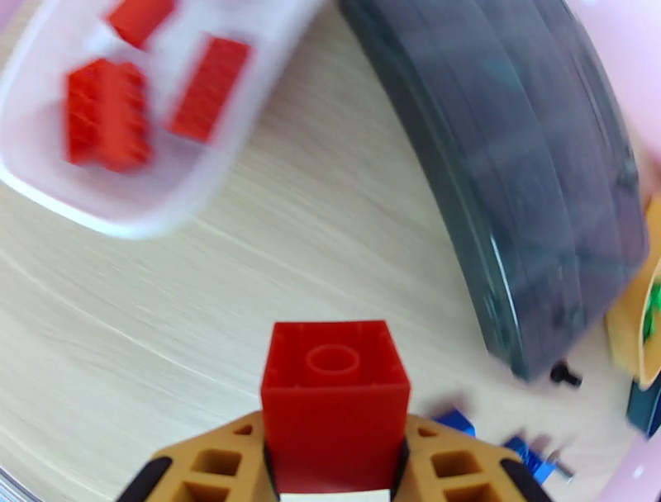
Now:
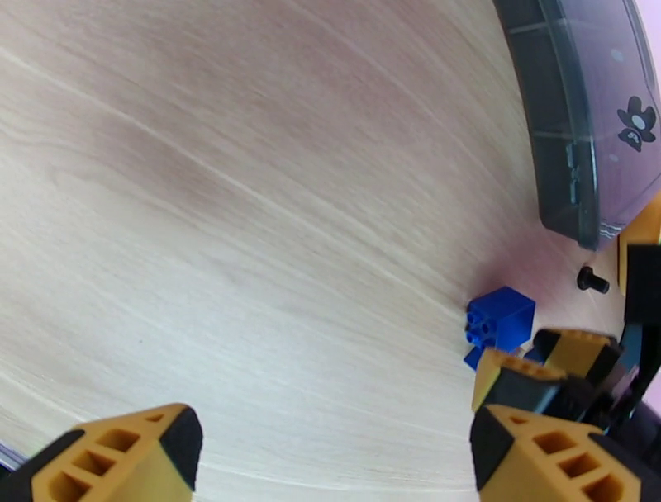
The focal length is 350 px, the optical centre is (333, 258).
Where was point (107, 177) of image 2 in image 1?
[115, 368]
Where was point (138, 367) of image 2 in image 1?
hidden
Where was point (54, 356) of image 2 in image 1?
[101, 467]
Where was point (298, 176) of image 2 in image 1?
[241, 365]
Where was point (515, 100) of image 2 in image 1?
[443, 246]
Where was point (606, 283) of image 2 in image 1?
[579, 379]
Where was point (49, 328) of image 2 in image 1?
[96, 451]
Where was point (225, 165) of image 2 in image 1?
[189, 362]
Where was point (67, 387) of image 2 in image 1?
[112, 485]
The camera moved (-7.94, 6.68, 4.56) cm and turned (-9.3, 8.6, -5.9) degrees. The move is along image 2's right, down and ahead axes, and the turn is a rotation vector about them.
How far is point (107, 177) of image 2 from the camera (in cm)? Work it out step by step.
Same point in image 1: (115, 368)
Lens distortion: too large to triangulate
Estimated depth: about 13.2 cm
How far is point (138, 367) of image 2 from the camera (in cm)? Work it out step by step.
Same point in image 1: hidden, so can't triangulate
Estimated depth: about 16.3 cm
